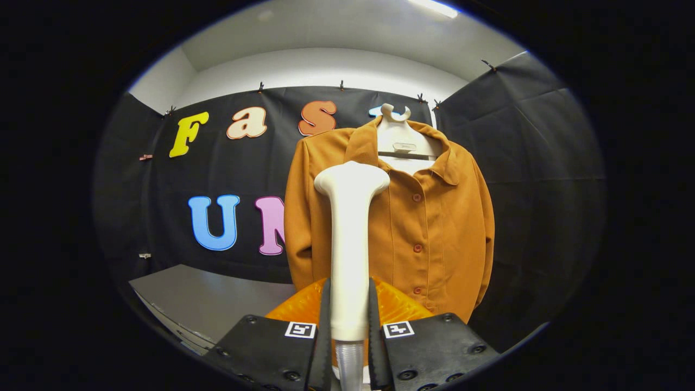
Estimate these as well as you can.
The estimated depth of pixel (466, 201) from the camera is 12.4 inches.
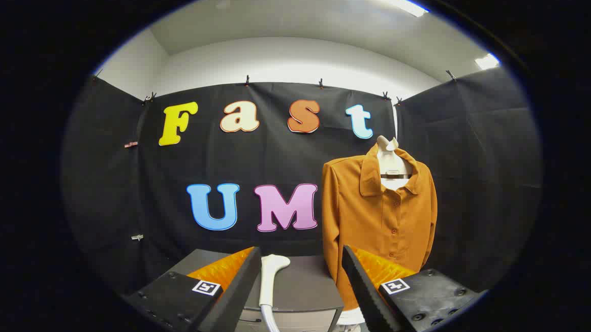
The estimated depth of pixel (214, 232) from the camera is 32.1 inches.
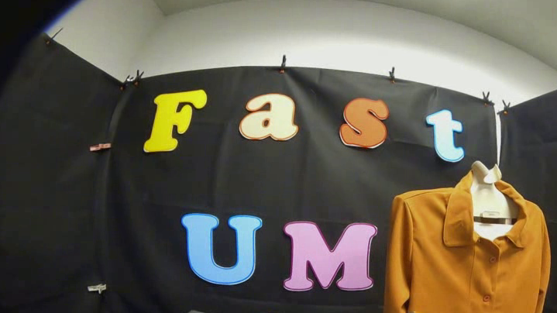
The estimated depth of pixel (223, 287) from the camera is 33.8 inches.
